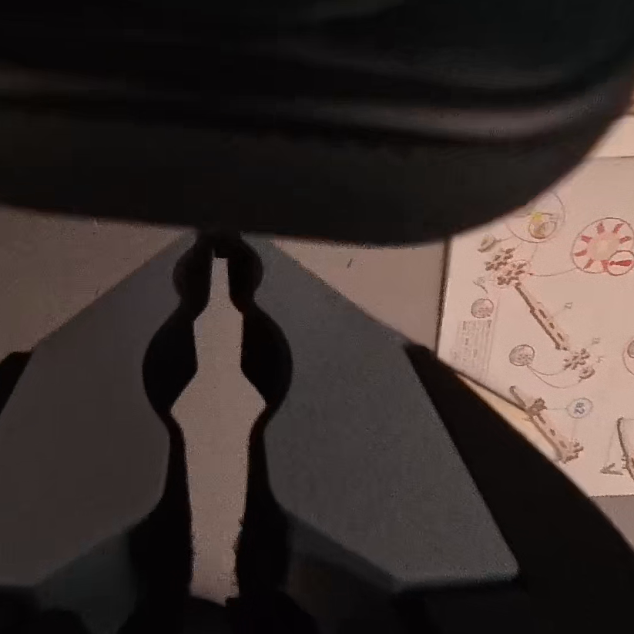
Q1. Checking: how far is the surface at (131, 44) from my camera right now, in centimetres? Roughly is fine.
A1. ~4 cm

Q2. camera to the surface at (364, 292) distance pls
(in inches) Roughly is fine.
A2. ~10 in

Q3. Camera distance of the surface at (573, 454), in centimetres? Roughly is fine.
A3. ~29 cm

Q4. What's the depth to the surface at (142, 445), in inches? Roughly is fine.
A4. ~3 in

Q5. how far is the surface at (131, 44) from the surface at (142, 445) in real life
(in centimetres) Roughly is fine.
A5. ~5 cm

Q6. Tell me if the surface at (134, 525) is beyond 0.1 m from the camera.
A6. no

